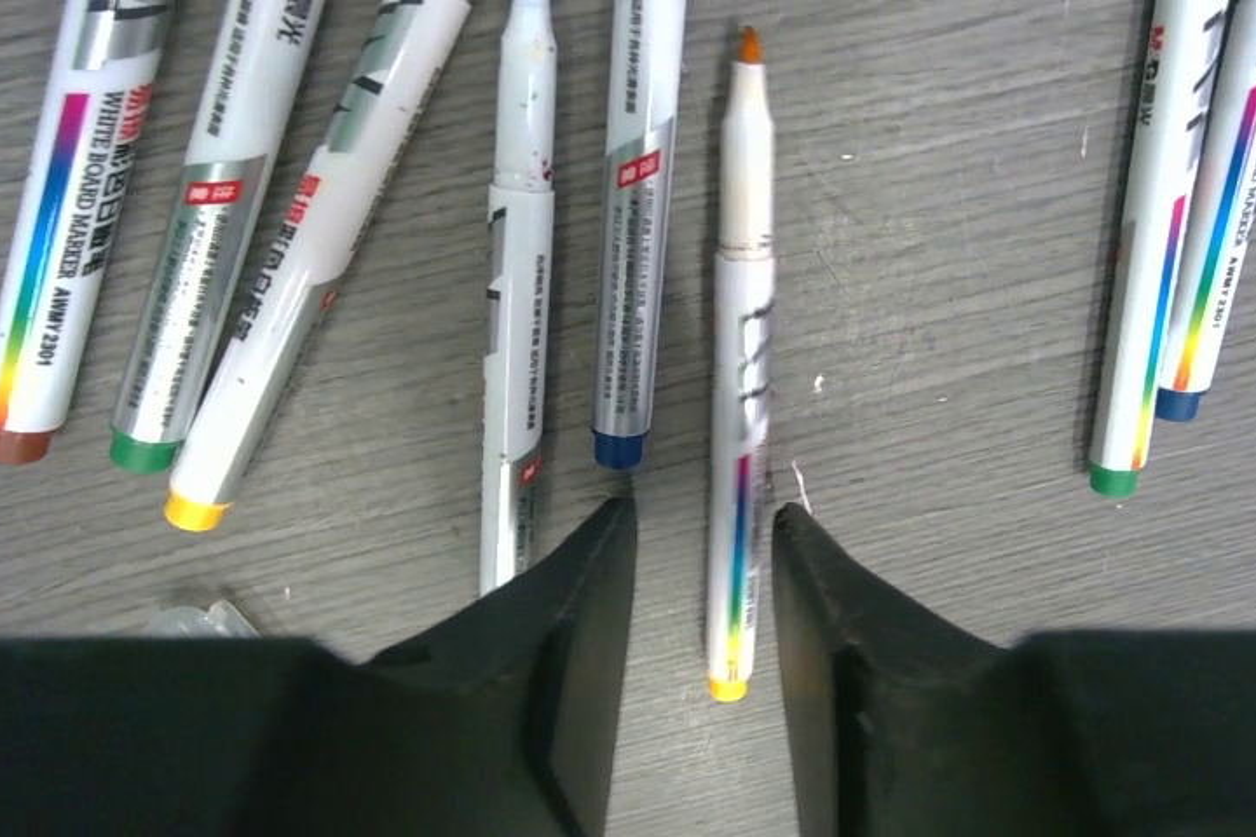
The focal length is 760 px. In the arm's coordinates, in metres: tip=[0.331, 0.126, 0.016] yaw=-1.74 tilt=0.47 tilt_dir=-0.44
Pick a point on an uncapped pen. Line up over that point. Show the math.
Uncapped pen: at (740, 349)
Spot straight below the gripper: (697, 509)
Error right in the image ≈ 0.007 m
Error up in the image ≈ 0.035 m
Image right, in the arm's axes = (cos(yaw), sin(yaw)) = (cos(-1.74), sin(-1.74)) = (-0.168, -0.986)
Image up, in the arm's axes = (-sin(yaw), cos(yaw)) = (0.986, -0.168)
Move = error right × image right + error up × image up = 0.007 × (-0.168, -0.986) + 0.035 × (0.986, -0.168) = (0.033, -0.013) m
Target = tip + move = (0.331, 0.126) + (0.033, -0.013) = (0.364, 0.113) m
Length of the move = √(0.033² + (-0.013)²) = 0.035 m
Already lined up (within 0.02 m)? 0.035 ≥ 0.02, so no
